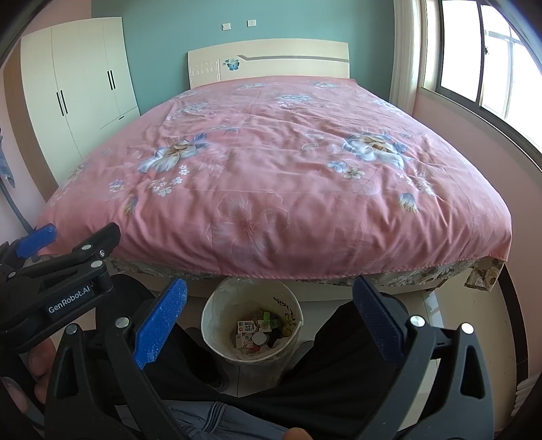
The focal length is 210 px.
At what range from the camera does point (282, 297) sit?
0.558m

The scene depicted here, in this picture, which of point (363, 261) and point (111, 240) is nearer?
point (111, 240)

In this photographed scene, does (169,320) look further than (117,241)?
No

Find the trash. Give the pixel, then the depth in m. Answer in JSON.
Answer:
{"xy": [258, 335], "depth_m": 0.627}

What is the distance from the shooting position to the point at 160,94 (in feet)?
6.655

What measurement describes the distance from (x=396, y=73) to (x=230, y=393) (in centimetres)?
277.2

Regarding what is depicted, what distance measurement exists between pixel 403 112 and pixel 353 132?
67.8 centimetres

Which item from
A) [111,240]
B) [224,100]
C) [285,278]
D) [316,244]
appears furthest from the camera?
[224,100]

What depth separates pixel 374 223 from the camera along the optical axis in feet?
1.169

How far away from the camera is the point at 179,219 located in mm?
382

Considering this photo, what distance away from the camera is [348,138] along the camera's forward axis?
56.4 cm

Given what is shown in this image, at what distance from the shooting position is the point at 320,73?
1.774 metres

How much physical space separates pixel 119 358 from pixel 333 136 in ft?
2.144

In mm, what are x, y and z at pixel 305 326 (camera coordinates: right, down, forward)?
(138, 400, 713)

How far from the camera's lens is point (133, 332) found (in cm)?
6.1

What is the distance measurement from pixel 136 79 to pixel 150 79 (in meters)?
0.240

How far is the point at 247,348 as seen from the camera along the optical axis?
23.58 inches

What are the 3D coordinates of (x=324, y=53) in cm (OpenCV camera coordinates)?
(59.0, -178.9, 160.5)

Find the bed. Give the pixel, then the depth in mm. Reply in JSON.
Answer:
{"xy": [271, 176], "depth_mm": 422}
